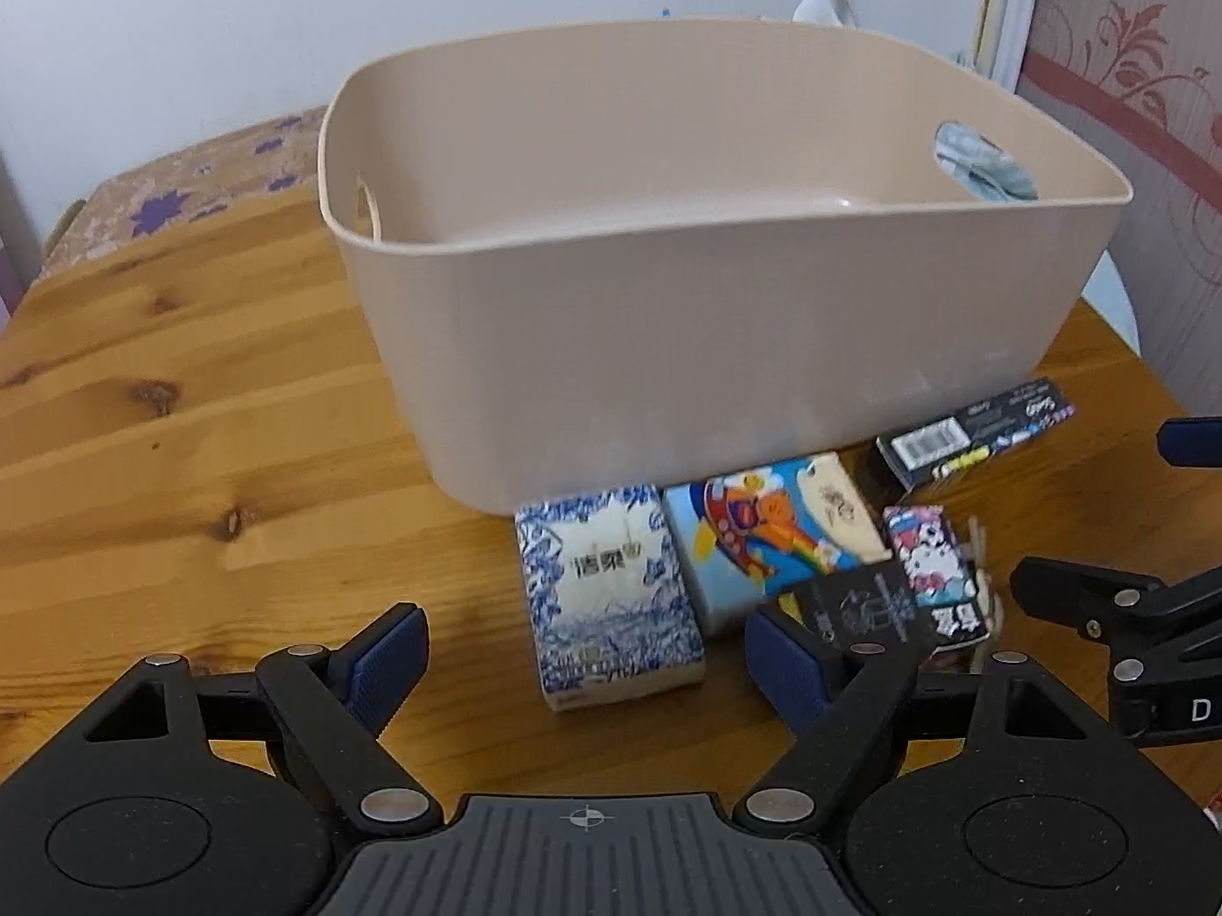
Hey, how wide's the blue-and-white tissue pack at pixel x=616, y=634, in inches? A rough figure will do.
The blue-and-white tissue pack at pixel x=616, y=634: about 2 in.

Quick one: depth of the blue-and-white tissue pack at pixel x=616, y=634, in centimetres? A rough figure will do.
Roughly 18 cm from the viewpoint.

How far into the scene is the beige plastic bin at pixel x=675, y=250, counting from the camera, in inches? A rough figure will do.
It's roughly 5 in from the lens.

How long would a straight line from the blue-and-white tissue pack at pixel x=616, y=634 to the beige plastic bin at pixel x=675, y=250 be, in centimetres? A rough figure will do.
I get 10 cm.

